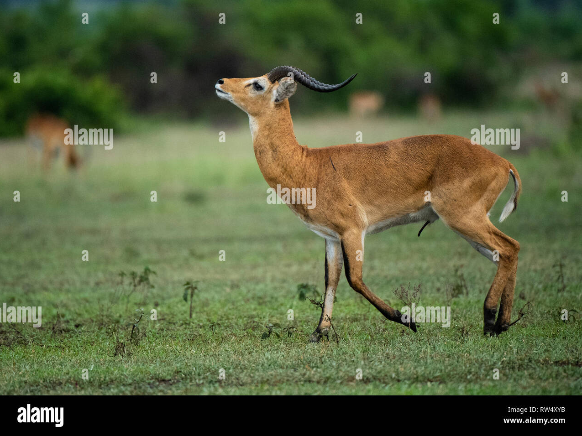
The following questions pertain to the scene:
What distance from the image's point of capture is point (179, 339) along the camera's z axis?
294 inches

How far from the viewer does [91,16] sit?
203 ft

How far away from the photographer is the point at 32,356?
7.03m

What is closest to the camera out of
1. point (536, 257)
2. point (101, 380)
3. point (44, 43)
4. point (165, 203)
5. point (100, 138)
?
point (101, 380)

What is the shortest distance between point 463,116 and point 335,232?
75.2ft

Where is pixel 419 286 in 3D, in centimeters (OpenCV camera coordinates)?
(115, 61, 705)

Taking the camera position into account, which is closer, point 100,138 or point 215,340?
point 215,340

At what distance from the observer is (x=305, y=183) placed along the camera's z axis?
716cm

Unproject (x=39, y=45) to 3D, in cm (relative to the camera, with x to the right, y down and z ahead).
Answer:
(-1201, -825, 3769)

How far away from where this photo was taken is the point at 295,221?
50.2 feet

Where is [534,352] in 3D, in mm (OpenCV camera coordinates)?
(1960, 1081, 6331)

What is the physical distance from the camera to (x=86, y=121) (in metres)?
30.2

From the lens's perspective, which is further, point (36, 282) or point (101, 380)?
point (36, 282)

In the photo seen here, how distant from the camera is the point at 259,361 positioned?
6426 mm

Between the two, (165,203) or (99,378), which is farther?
(165,203)

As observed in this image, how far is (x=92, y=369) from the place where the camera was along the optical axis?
647cm

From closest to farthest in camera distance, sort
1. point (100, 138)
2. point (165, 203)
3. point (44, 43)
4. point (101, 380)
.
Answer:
point (101, 380) < point (165, 203) < point (100, 138) < point (44, 43)

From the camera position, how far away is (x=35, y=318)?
8.60m

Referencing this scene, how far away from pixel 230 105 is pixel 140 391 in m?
27.9

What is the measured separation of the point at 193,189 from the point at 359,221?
13161 mm

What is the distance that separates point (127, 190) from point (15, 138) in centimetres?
1077

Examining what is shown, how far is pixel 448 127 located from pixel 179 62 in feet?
53.5

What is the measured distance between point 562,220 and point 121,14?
3279 cm
